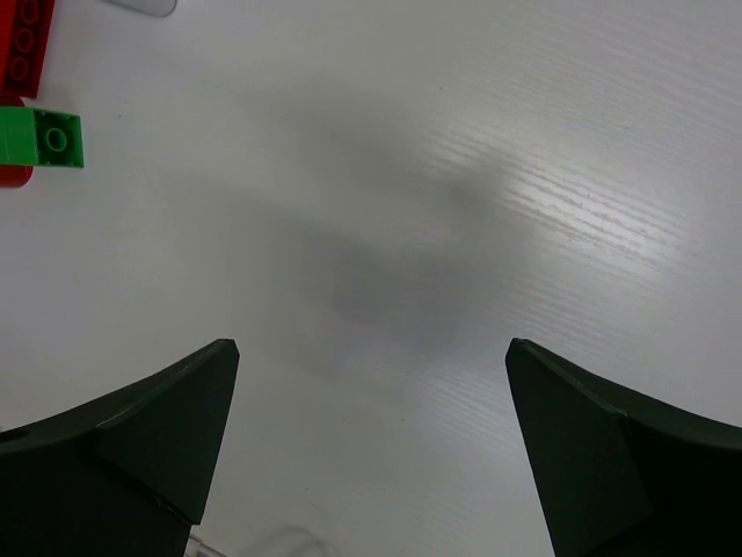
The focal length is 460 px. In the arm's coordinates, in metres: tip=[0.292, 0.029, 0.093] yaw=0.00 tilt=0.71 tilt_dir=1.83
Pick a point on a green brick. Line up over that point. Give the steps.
Green brick: pixel (44, 137)
Where the gripper would land: (415, 290)
Error right in the image ≈ -0.205 m
Error up in the image ≈ 0.086 m
Image right, in the arm's axes = (cos(yaw), sin(yaw)) = (cos(0.00), sin(0.00)) = (1.000, 0.000)
Image up, in the arm's axes = (-sin(yaw), cos(yaw)) = (0.000, 1.000)
Move = error right · image right + error up · image up = -0.205 · (1.000, 0.000) + 0.086 · (0.000, 1.000) = (-0.205, 0.086) m
New position = tip + move = (0.292, 0.029) + (-0.205, 0.086) = (0.087, 0.115) m
Length of the move = √((-0.205)² + 0.086²) = 0.222 m
Lined up before the move (within 0.02 m)? 0.222 ≥ 0.02, so no
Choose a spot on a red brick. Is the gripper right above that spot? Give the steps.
Red brick: pixel (23, 46)
Where the gripper would land: (415, 290)
Error right in the image ≈ -0.223 m
Error up in the image ≈ 0.138 m
Image right, in the arm's axes = (cos(yaw), sin(yaw)) = (cos(0.00), sin(0.00)) = (1.000, 0.000)
Image up, in the arm's axes = (-sin(yaw), cos(yaw)) = (0.000, 1.000)
Move = error right · image right + error up · image up = -0.223 · (1.000, 0.000) + 0.138 · (0.000, 1.000) = (-0.223, 0.138) m
New position = tip + move = (0.292, 0.029) + (-0.223, 0.138) = (0.069, 0.167) m
Length of the move = √((-0.223)² + 0.138²) = 0.262 m
Lined up (within 0.02 m)? 0.262 ≥ 0.02, so no
